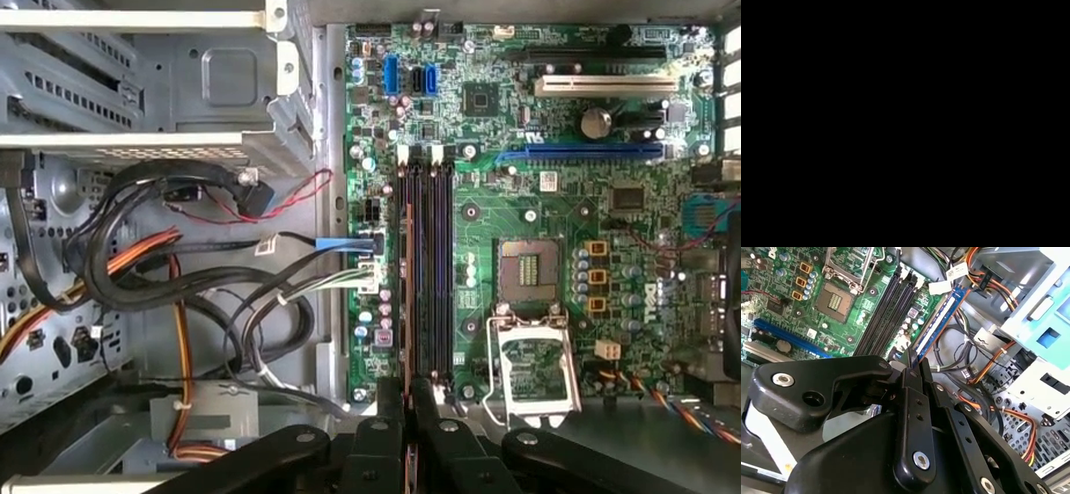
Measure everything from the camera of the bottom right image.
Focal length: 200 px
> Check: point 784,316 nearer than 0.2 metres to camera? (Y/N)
N
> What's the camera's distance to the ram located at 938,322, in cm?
14.8 centimetres
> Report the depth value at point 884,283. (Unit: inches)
10.1 inches
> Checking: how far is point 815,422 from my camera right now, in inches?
2.6 inches
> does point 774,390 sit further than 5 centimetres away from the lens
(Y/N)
Y
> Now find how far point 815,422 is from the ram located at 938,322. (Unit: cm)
11.1 centimetres
